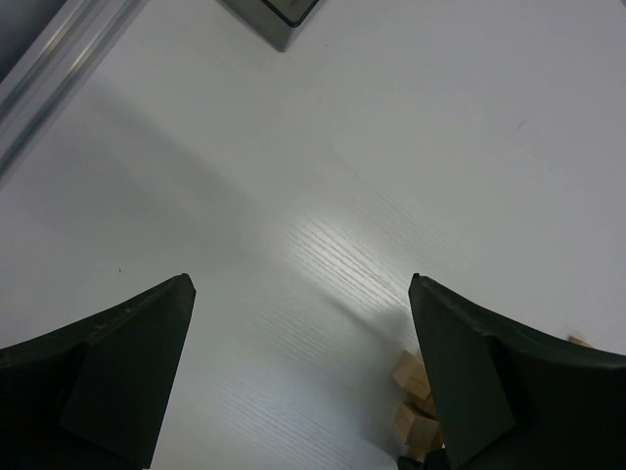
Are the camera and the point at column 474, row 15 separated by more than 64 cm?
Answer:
no
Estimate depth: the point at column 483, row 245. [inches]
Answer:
Somewhere near 15.6 in.
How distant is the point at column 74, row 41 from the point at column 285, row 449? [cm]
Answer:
approx 40.1 cm
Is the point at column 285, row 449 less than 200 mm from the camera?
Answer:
no
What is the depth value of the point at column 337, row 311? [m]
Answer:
Approximately 0.368 m.
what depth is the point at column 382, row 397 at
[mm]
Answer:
386 mm from the camera.
